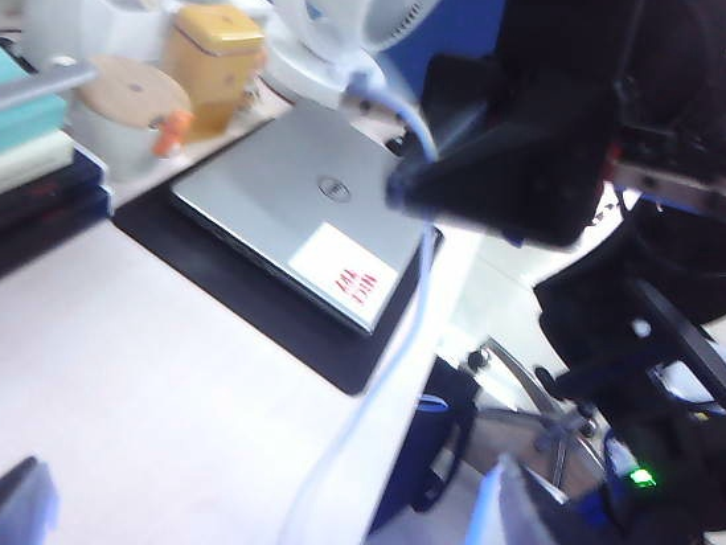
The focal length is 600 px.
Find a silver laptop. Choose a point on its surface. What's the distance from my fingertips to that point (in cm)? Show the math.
Where the fingertips would meet: pixel (270, 469), depth ~ 9.5 cm
Silver laptop: pixel (292, 195), depth ~ 64.1 cm
Forward = object depth - fingertip depth = 64.1 - 9.5 = 54.6 cm
Right of the fingertips ~ -2.9 cm
Down from the fingertips ~ -7.4 cm
Total distance = sqrt(forward**2 + right**2 + down**2) = sqrt(54.6**2 + (-2.9)**2 + (-7.4)**2) = 55.2 cm
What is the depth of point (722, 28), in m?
0.231
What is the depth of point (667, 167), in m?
0.204
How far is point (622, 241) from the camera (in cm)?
126.6
